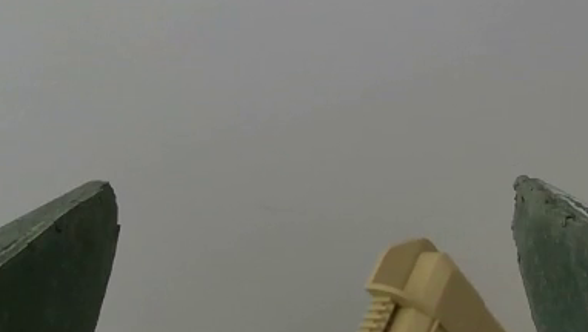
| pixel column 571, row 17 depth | 0.702 meters |
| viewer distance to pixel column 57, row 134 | 0.689 meters |
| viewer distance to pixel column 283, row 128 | 0.720 meters |
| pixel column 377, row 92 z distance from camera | 0.717 meters |
